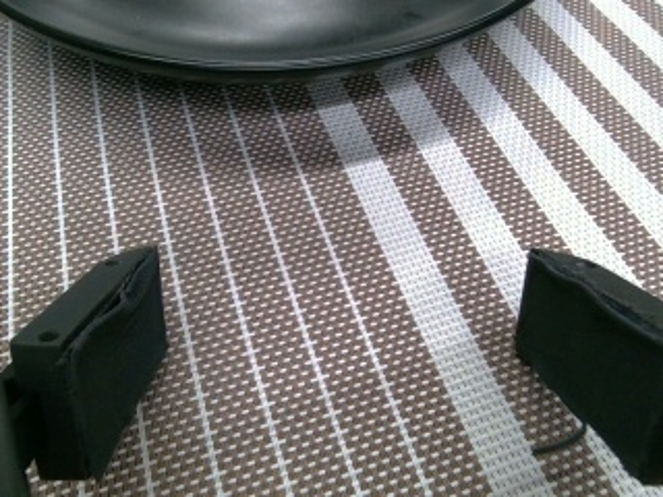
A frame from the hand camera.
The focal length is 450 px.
Query: Not the pixel distance, the real one: how far is the surface at (117,81) from the surface at (581,473)?
Result: ~158 mm.
Query: Estimate the camera's range to the black plate at (257,32).
Result: ~144 mm.
